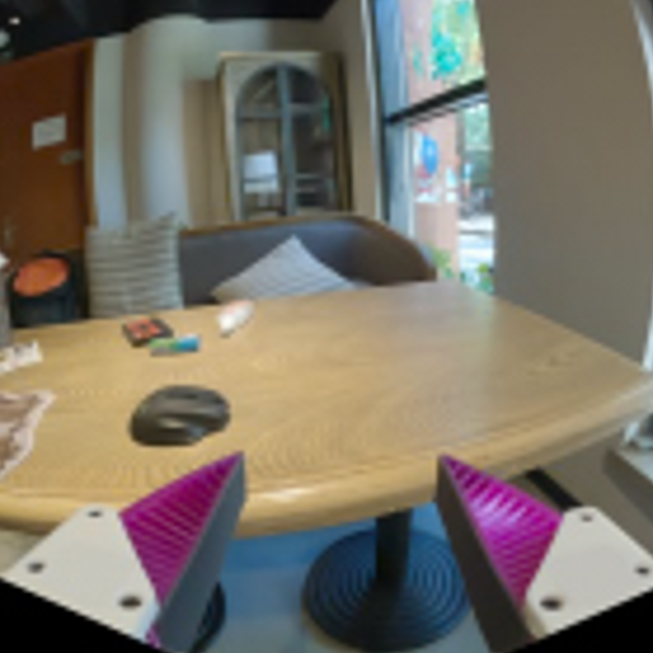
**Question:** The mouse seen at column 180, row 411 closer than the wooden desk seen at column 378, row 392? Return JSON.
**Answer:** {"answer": true}

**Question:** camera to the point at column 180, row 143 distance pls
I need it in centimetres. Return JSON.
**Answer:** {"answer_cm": 266.4}

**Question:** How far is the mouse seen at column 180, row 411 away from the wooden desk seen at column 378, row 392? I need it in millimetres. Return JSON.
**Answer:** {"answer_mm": 235}

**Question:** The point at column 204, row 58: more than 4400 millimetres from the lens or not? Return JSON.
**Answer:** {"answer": false}

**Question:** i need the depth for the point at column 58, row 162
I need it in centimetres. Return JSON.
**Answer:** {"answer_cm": 258.5}

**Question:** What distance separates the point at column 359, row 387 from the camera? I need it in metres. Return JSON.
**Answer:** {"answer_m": 0.515}

